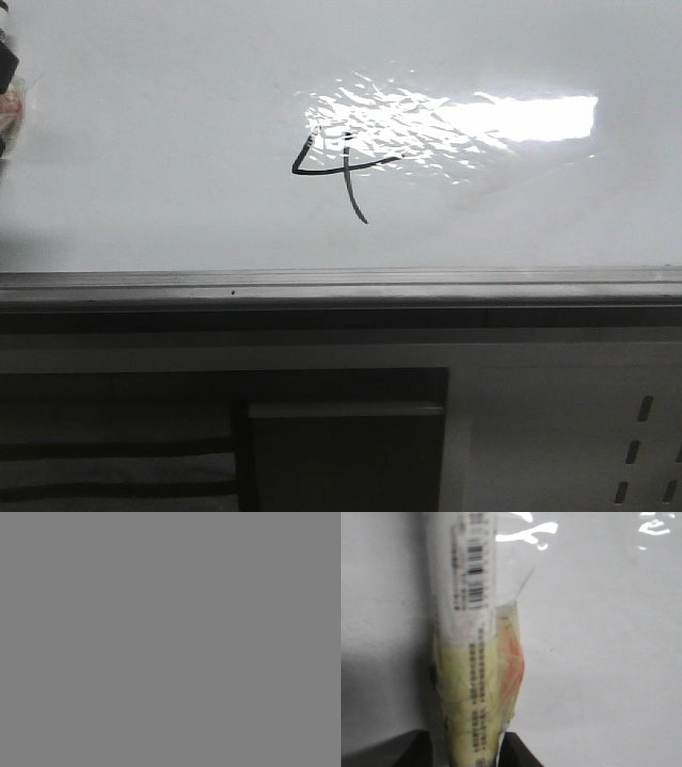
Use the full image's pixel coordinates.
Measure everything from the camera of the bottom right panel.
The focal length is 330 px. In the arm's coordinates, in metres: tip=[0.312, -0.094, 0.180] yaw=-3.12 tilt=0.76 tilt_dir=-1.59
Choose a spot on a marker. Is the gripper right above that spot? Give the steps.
Marker: pixel (477, 688)
Where the gripper would land: (466, 756)
Error right in the image ≈ -0.001 m
Error up in the image ≈ 0.013 m
Image right, in the arm's axes = (cos(yaw), sin(yaw)) = (cos(-3.12), sin(-3.12)) = (-1.000, -0.022)
Image up, in the arm's axes = (-sin(yaw), cos(yaw)) = (0.022, -1.000)
Move = error right × image right + error up × image up = -0.001 × (-1.000, -0.022) + 0.013 × (0.022, -1.000) = (0.001, -0.013) m
New position = tip + move = (0.312, -0.094) + (0.001, -0.013) = (0.313, -0.107) m
Distance to move = √(0.001² + (-0.013)²) = 0.013 m
Lined up (within 0.02 m)? 0.013 < 0.02, so yes
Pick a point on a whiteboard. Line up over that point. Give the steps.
Whiteboard: pixel (602, 682)
Where the gripper would land: (466, 756)
Error right in the image ≈ 0.051 m
Error up in the image ≈ 0.028 m
Image right, in the arm's axes = (cos(yaw), sin(yaw)) = (cos(-3.12), sin(-3.12)) = (-1.000, -0.022)
Image up, in the arm's axes = (-sin(yaw), cos(yaw)) = (0.022, -1.000)
Move = error right × image right + error up × image up = 0.051 × (-1.000, -0.022) + 0.028 × (0.022, -1.000) = (-0.050, -0.029) m
New position = tip + move = (0.312, -0.094) + (-0.050, -0.029) = (0.262, -0.123) m
Distance to move = √((-0.050)² + (-0.029)²) = 0.058 m
Lined up before moving (within 0.02 m)? 0.058 ≥ 0.02, so no
